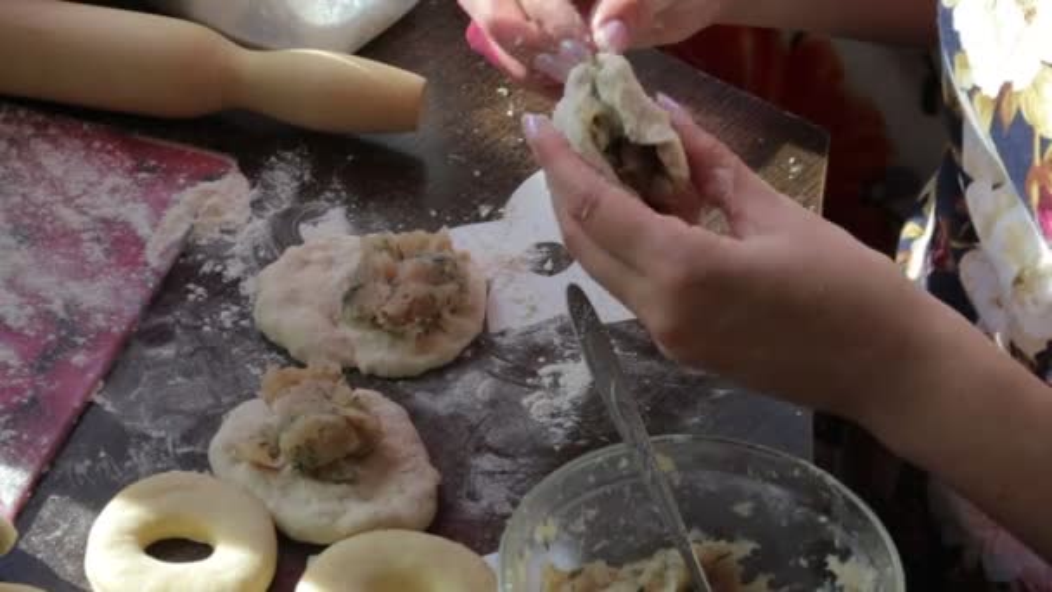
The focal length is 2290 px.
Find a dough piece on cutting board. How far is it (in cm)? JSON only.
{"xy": [372, 302], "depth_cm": 100.4}
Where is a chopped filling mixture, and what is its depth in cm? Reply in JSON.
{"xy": [312, 424], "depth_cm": 92.2}
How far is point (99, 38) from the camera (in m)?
1.096
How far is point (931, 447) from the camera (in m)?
0.855
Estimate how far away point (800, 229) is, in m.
0.834
